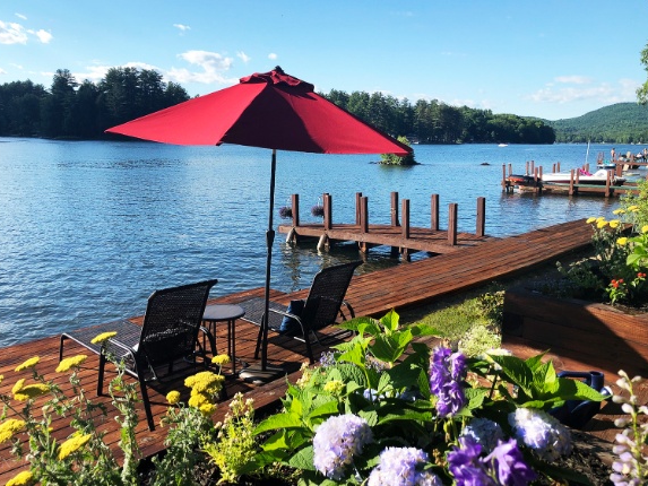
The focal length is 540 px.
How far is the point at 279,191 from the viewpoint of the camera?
1453 inches

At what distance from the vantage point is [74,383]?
200 cm

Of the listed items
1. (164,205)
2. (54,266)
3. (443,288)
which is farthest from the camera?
(164,205)

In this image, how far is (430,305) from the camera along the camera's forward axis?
7262mm

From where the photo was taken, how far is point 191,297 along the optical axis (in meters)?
4.06

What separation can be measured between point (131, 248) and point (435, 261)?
11.6 m

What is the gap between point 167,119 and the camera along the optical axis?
3854mm

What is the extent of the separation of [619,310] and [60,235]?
1954 centimetres

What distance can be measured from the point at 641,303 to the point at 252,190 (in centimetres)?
3228

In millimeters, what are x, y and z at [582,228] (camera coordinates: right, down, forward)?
(6282, -344, 13082)

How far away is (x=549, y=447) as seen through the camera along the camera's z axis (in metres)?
1.50

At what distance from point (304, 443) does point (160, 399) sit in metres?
2.62

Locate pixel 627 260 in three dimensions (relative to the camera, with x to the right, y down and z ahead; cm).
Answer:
(267, 15, 475)

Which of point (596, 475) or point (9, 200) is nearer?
point (596, 475)

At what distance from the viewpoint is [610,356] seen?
4.48 meters

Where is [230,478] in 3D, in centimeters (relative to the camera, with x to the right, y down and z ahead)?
(-34, 86, 197)

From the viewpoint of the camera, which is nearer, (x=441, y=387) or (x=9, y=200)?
(x=441, y=387)

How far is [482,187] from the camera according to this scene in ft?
140

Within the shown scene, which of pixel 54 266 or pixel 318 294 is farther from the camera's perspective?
pixel 54 266

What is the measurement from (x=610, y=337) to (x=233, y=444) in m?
3.58

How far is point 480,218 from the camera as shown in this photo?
14.8 m

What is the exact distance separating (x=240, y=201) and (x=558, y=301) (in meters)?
26.1

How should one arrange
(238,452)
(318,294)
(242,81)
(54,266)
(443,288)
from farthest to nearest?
(54,266)
(443,288)
(318,294)
(242,81)
(238,452)
